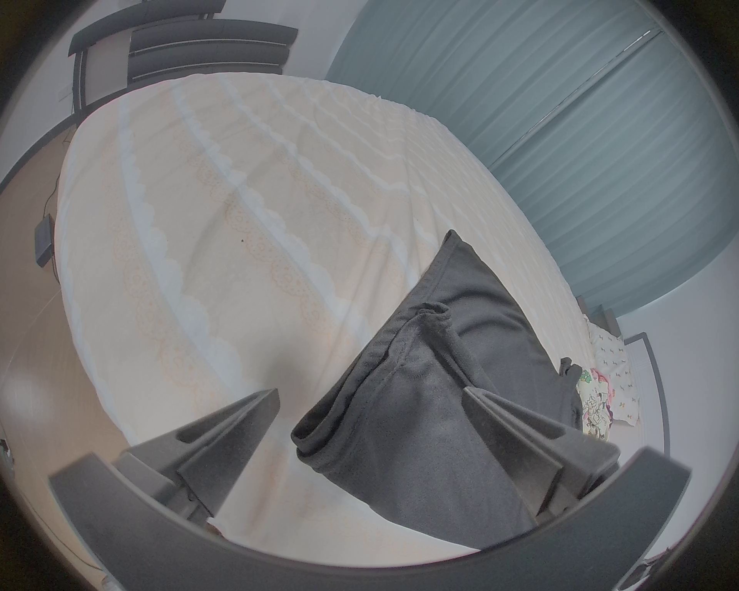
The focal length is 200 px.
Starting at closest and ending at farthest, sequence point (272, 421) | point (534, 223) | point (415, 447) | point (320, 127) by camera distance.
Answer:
point (272, 421), point (415, 447), point (320, 127), point (534, 223)

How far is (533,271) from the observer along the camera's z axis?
0.453m

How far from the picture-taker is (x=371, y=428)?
101mm

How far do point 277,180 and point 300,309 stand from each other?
120 millimetres

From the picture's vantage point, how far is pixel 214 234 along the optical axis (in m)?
0.107

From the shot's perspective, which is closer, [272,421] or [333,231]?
[272,421]

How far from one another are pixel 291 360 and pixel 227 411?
46 mm

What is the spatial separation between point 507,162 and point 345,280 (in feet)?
5.174

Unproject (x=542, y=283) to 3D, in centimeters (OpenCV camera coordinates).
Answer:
(51.2, -3.7, 47.4)

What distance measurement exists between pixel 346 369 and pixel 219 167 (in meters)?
0.189

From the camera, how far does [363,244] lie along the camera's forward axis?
0.546 feet

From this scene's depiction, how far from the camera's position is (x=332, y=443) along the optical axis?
0.087 metres

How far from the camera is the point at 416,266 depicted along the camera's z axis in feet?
0.601

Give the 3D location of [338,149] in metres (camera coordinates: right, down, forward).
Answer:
(-0.038, -0.189, 0.222)

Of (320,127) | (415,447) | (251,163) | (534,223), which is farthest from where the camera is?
(534,223)

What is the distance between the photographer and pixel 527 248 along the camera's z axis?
535mm

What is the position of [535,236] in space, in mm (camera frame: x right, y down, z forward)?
(848, -304, 809)

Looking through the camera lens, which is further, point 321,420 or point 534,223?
point 534,223

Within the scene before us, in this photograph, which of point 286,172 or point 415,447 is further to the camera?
point 286,172

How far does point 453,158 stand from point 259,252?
0.665m

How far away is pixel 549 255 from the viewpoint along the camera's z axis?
875mm

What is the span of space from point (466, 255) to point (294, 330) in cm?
21.7

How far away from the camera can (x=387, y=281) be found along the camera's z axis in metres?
0.154
